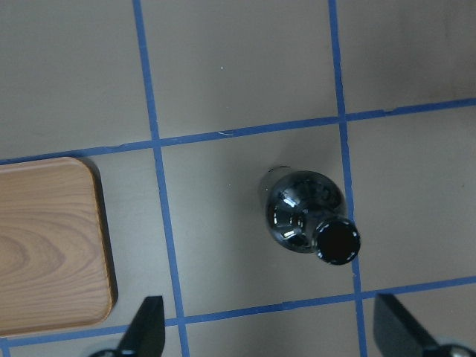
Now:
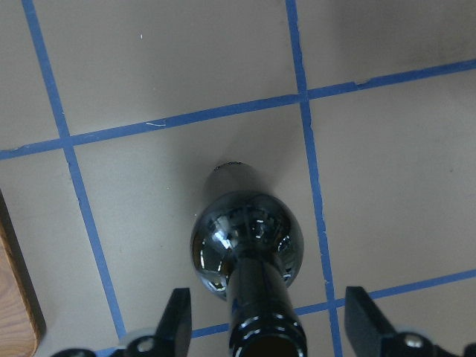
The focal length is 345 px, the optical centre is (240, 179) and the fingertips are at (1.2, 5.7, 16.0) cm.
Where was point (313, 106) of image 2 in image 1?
[349, 127]
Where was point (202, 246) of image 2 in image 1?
[275, 211]
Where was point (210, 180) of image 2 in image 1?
[265, 179]
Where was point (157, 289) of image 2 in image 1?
[214, 268]
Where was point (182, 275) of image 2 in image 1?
[236, 258]
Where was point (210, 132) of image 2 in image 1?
[267, 142]
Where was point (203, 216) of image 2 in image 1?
[272, 191]
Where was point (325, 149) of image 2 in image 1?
[357, 162]
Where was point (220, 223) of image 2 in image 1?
[287, 192]
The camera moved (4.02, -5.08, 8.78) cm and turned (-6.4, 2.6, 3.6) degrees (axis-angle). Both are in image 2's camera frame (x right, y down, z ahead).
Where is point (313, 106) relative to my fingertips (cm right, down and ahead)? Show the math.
Same point in image 1: (349, 127)
Lens distortion: small
Corrected for the turn = (349, 127) rotated by (6.4, -2.6, -3.6) degrees = (330, 81)
Parallax in y = 81 - 106 = -25 px
Pixels from centre = 81 - 179 = -98 px
Depth = (focal length * move down - pixels from centre * move ahead) / parallax = (345 * (-5.08) - (-98) * 8.78) / (-25) = (-1752.6 - (-860.44)) / (-25) = -892.16 / (-25) = 35.7 cm
Right of the camera = (x - centre x) * depth / focal length = (313 - 240) * 35.7 / 345 = 7.6 cm
Down from the camera = (y - centre y) * depth / focal length = (106 - 179) * 35.7 / 345 = -7.6 cm
From the fingertips = (right, down, depth) - fingertips = (7.6, -7.6, 35.7) - (1.2, 5.7, 16.0) = (6.4, -13.3, 19.7) cm
Would the fingertips close on that exact spot? no
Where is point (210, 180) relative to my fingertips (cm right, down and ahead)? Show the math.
Same point in image 1: (265, 179)
Lens distortion: small
Corrected for the turn = (265, 179) rotated by (6.4, -2.6, -3.6) degrees = (248, 139)
Parallax in y = 139 - 180 = -41 px
Pixels from centre = 139 - 179 = -40 px
Depth = (focal length * move down - pixels from centre * move ahead) / parallax = (345 * (-5.08) - (-40) * 8.78) / (-41) = (-1752.6 - (-351.2)) / (-41) = -1401.4 / (-41) = 34.2 cm
Right of the camera = (x - centre x) * depth / focal length = (210 - 240) * 34.2 / 345 = -3.0 cm
Down from the camera = (y - centre y) * depth / focal length = (180 - 179) * 34.2 / 345 = 0.1 cm
From the fingertips = (right, down, depth) - fingertips = (-3.0, 0.1, 34.2) - (1.2, 5.7, 16.0) = (-4.2, -5.6, 18.2) cm
Would the fingertips close on that exact spot? no
